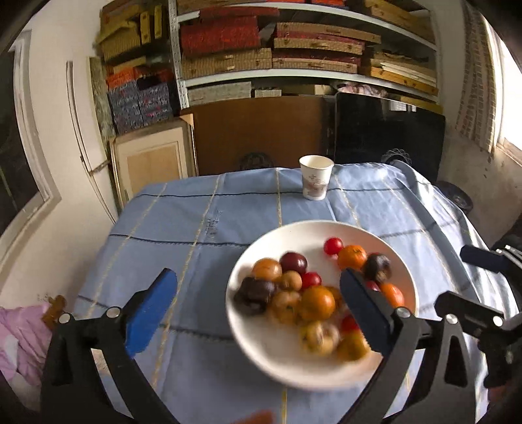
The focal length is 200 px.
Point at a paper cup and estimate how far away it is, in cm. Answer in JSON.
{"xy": [314, 186], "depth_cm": 41.2}
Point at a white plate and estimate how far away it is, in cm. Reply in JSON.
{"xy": [270, 345], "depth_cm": 19.6}
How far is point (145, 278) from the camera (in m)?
0.288
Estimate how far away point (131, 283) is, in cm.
27.8
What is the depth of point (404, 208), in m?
0.386
